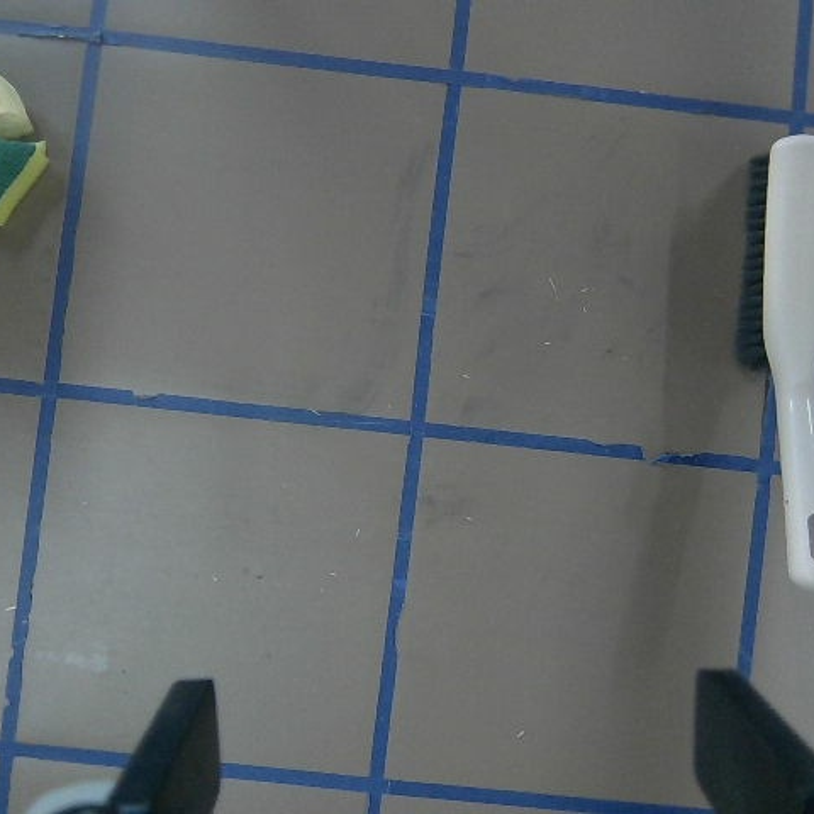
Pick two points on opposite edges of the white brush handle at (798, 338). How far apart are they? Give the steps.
True size ~ 27.5 cm
Opposite edges: (797, 136), (800, 584)
Apparent size = sqrt((800 - 797)**2 + (584 - 136)**2) = 448 px
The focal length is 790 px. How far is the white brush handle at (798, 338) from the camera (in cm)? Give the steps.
Distance from the camera = focal length * true size / apparent size = 790 * 27.5 / 448 = 48.5 cm
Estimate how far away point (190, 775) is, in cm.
12.8
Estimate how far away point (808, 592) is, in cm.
53.0
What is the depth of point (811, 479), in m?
0.463
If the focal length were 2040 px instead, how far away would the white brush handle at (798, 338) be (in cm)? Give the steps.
Distance from the camera = focal length * true size / apparent size = 2040 * 27.5 / 448 = 125.2 cm
